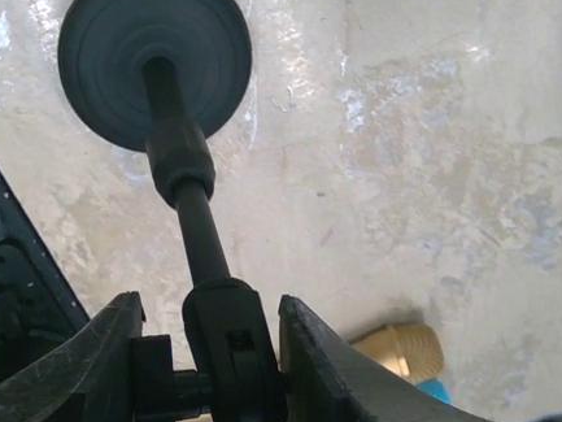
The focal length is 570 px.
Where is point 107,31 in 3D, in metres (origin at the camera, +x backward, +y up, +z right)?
(-0.298, 0.097, -0.094)

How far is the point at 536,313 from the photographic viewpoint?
0.490 meters

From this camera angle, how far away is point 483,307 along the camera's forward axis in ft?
1.561

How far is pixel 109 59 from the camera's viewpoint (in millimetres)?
305

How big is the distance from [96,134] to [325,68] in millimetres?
147

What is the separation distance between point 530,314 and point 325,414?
457 mm

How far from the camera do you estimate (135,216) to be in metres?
0.380

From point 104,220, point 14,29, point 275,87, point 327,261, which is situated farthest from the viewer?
point 327,261

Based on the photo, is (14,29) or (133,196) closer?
(14,29)

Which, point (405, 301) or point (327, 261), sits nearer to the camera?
point (327, 261)

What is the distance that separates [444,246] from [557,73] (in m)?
0.137

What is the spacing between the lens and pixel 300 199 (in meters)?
0.395

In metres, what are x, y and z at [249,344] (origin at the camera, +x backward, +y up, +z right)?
(-0.134, -0.032, -0.008)

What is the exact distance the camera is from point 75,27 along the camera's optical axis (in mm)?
294

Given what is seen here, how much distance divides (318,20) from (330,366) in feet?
0.918

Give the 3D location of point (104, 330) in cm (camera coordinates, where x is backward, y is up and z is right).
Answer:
(-10.1, -2.2, -3.3)

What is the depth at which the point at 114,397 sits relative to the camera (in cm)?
9.2

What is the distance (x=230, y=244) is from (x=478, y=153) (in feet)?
0.591

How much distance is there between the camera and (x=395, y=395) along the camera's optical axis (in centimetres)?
7.8

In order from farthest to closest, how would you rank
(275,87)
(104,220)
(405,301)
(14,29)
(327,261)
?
1. (405,301)
2. (327,261)
3. (104,220)
4. (275,87)
5. (14,29)

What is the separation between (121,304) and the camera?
11.9cm

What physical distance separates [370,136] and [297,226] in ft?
0.262

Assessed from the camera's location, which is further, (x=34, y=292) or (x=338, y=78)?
(x=34, y=292)
